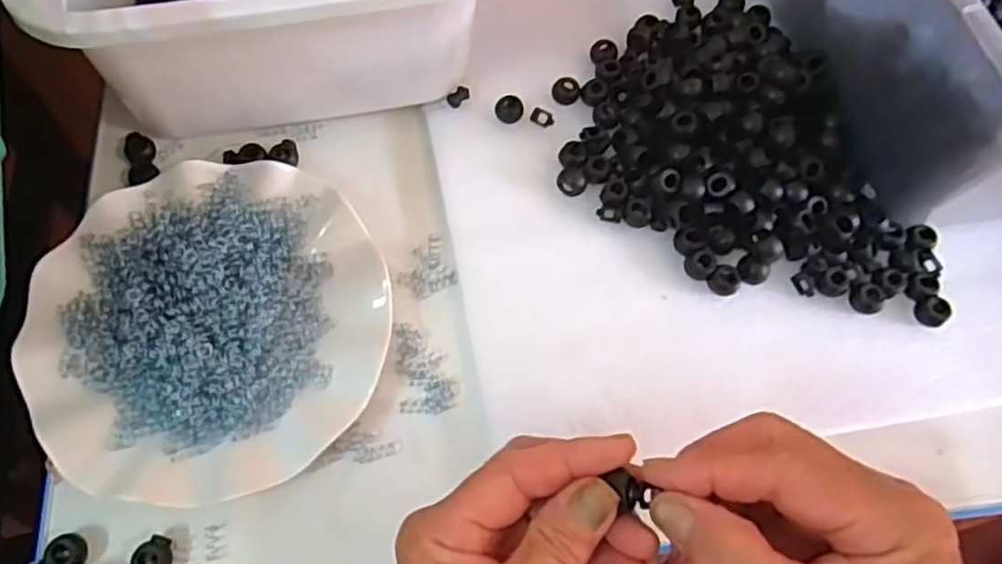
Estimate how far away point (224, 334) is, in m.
0.36
